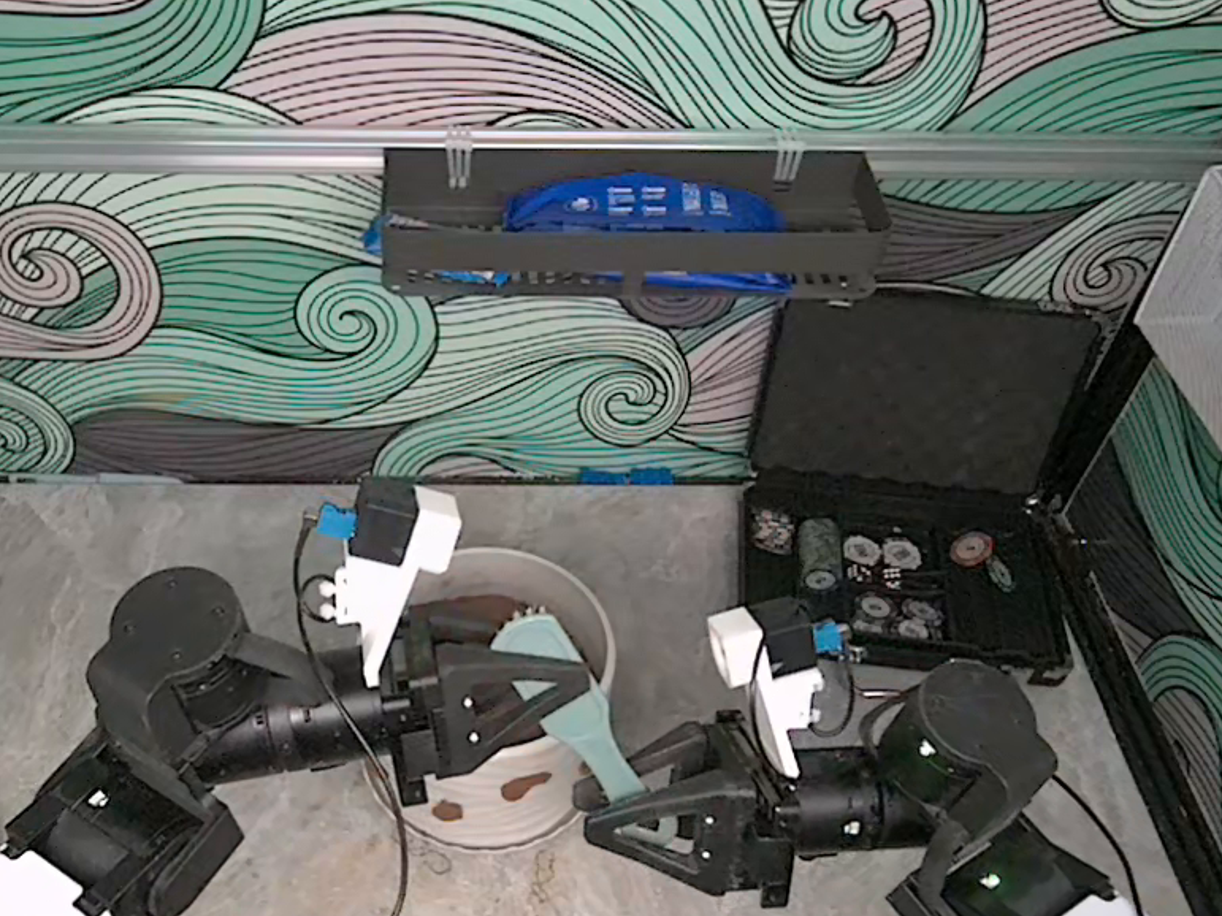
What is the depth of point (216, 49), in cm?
92.6
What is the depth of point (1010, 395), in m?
1.110
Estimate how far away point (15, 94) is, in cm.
95.8
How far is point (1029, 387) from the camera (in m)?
1.103
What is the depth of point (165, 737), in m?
0.496
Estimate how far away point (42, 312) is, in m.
1.115
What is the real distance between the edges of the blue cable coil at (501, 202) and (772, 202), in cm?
22.5
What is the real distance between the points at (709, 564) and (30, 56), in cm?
76.1
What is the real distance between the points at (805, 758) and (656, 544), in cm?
61.0
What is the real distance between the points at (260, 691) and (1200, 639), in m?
0.919
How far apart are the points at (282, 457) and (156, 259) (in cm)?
25.4
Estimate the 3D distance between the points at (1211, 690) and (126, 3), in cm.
109.3
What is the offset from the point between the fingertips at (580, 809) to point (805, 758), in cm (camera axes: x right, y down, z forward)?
11.4, -3.1, -2.1
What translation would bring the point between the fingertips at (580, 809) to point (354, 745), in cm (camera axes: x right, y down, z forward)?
-11.5, -4.3, -6.4
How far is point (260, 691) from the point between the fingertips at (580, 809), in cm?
19.1
